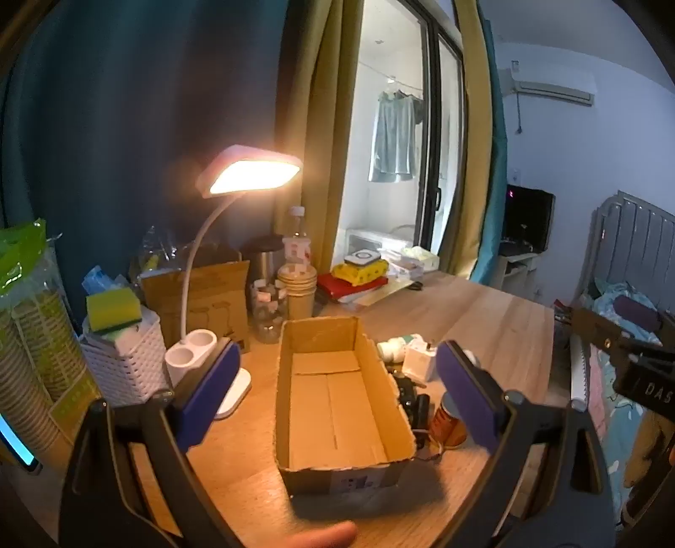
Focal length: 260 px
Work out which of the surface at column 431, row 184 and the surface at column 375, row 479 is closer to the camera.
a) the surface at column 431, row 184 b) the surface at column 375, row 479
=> b
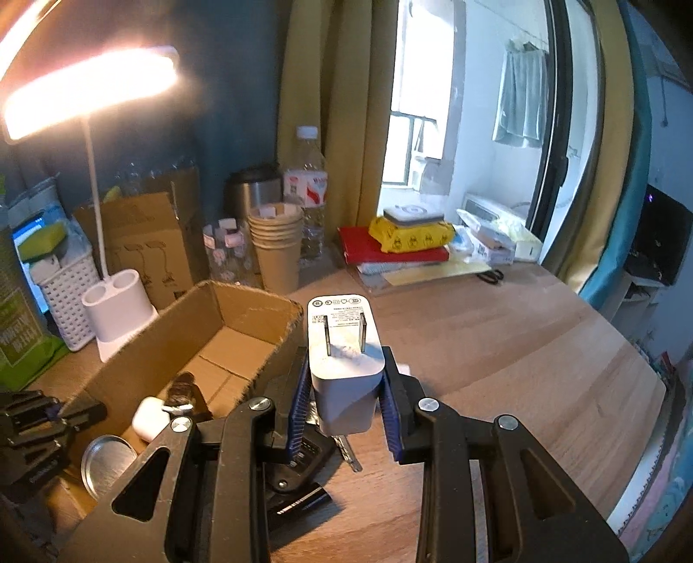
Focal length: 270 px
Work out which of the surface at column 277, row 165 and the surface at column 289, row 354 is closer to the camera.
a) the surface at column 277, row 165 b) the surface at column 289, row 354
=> b
